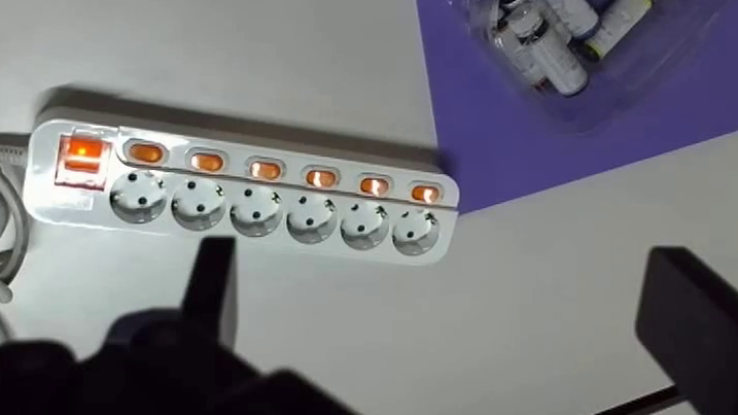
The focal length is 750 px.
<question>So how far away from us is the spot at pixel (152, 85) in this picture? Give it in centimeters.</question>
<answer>51.7</answer>
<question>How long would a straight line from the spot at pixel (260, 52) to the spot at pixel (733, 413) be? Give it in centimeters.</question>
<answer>44.5</answer>
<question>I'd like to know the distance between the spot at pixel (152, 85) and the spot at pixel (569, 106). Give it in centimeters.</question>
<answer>33.4</answer>
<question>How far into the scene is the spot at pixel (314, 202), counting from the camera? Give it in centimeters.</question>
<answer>55.4</answer>
